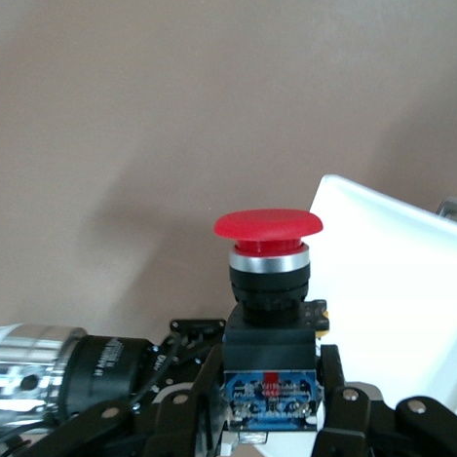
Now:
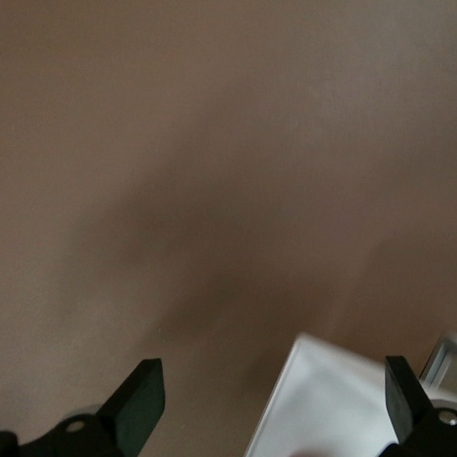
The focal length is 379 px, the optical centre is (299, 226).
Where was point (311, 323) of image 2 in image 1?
hidden
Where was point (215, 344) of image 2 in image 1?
hidden
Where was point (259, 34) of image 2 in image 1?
out of view
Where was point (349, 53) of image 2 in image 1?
out of view
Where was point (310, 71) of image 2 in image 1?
out of view
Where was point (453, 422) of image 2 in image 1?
on the gripper
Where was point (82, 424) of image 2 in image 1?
on the gripper
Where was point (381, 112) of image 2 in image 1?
[389, 6]
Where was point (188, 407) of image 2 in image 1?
hidden
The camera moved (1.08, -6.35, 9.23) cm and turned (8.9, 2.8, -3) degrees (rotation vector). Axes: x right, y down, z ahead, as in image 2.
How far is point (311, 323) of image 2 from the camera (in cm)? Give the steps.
In image 1: hidden, so can't triangulate
Depth ~ 39.6 cm
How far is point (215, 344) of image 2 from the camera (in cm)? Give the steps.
In image 1: hidden, so can't triangulate
Depth ~ 39.9 cm
